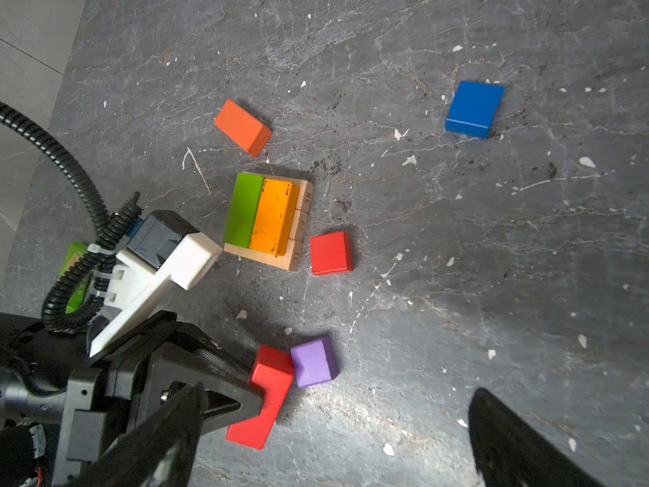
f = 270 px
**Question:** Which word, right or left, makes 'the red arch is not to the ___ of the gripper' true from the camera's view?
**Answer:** right

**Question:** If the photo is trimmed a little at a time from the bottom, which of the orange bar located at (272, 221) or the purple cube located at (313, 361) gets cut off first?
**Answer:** the purple cube

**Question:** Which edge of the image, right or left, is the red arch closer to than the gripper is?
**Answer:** left

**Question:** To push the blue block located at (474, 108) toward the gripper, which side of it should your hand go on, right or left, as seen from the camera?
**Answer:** right

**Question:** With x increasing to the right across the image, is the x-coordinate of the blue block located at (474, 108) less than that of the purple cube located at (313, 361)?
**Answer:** no

